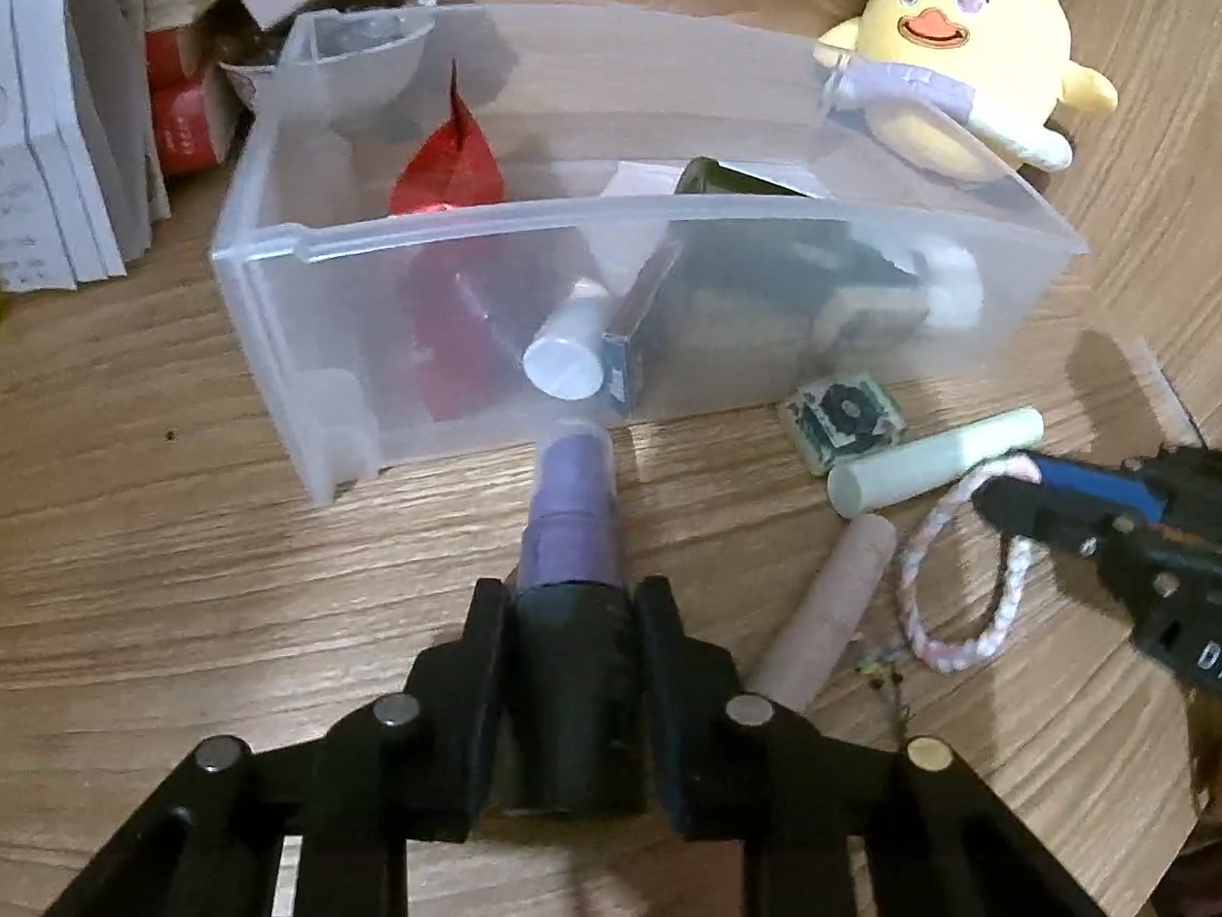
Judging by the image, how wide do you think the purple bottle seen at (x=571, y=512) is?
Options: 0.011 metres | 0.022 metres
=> 0.022 metres
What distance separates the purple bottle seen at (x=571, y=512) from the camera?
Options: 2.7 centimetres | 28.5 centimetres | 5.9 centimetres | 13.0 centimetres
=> 13.0 centimetres
